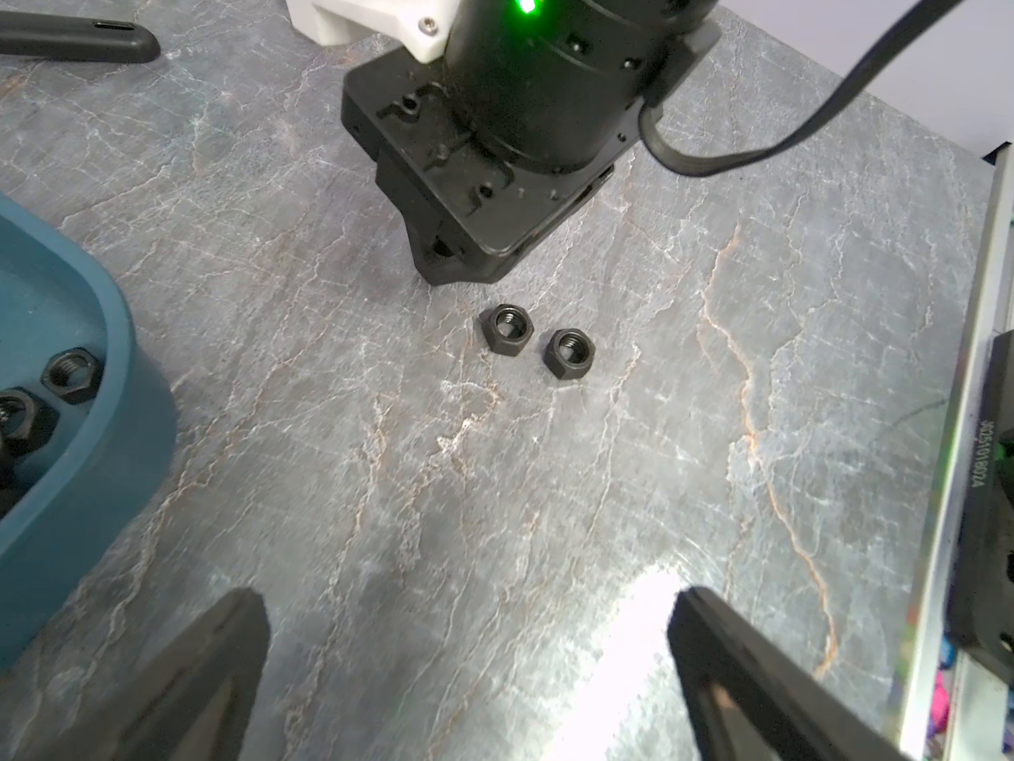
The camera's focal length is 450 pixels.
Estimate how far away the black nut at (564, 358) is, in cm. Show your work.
Actual span ≈ 2.4 cm
Opposite edges: (551, 372), (587, 336)
Apparent span = √((587 - 551)² + (372 - 336)²) = 51 px
Depth = focal length · actual span / apparent span = 450 · 2.4 / 51 = 21.2 cm
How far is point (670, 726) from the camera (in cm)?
16.4
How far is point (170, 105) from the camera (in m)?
0.253
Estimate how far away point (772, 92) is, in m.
0.351
